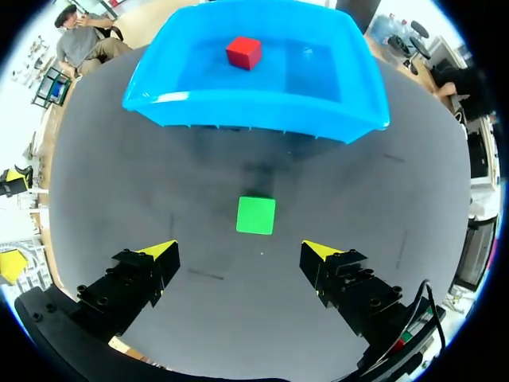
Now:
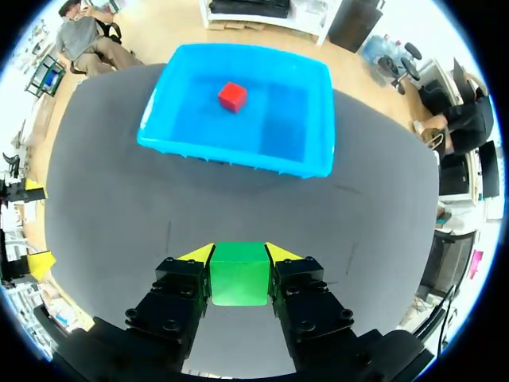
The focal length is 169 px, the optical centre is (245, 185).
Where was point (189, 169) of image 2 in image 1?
[194, 141]
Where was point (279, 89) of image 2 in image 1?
[298, 46]
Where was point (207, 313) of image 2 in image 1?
[224, 328]
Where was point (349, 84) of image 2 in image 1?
hidden
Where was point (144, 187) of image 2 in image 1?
[140, 171]
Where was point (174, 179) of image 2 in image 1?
[175, 156]
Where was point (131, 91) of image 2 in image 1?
[128, 72]
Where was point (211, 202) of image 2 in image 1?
[224, 182]
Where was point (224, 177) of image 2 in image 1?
[241, 146]
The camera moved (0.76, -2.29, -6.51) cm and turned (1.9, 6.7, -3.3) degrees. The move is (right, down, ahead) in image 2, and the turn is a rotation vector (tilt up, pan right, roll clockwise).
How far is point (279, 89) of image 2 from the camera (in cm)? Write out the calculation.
Same point in image 1: (298, 46)
Lens distortion: too large to triangulate
Estimated depth ≈ 24.1 cm
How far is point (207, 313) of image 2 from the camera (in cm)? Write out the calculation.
Same point in image 1: (224, 328)
Lens distortion: too large to triangulate
Estimated depth ≈ 21.7 cm
